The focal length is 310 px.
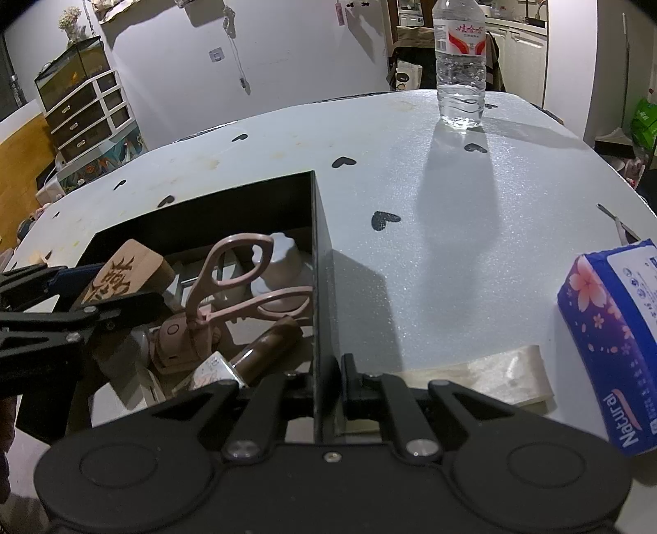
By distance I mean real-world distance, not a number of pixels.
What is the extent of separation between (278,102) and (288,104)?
4.1cm

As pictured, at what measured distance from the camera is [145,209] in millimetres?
347

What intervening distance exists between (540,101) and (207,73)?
186.8cm

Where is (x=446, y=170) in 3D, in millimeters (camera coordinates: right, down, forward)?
(114, -116, 282)

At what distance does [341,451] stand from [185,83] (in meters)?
1.404

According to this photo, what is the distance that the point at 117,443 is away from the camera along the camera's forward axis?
4.7 centimetres

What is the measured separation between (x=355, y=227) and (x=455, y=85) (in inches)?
10.16

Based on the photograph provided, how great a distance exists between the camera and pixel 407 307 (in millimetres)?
189

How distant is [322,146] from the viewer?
35.7 centimetres

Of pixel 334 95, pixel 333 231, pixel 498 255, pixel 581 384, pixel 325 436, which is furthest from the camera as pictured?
pixel 334 95

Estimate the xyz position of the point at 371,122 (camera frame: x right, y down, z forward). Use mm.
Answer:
(51, -229, 387)

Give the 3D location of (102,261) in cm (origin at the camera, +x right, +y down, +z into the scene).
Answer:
(-19.5, -2.0, 20.2)

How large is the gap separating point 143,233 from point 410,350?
212 mm

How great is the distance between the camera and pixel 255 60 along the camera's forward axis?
0.933 m

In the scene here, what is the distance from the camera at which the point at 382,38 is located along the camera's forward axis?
89.1 cm

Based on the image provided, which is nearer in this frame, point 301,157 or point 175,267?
point 175,267

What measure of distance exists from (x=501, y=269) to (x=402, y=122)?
0.284 m

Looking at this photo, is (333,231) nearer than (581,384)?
No

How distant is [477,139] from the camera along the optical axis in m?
0.323

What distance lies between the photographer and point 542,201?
0.765 feet

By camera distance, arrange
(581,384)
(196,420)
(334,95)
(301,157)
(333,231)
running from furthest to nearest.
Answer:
(334,95) → (301,157) → (333,231) → (581,384) → (196,420)

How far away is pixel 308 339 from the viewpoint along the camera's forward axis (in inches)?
7.12

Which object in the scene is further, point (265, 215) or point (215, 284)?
point (265, 215)
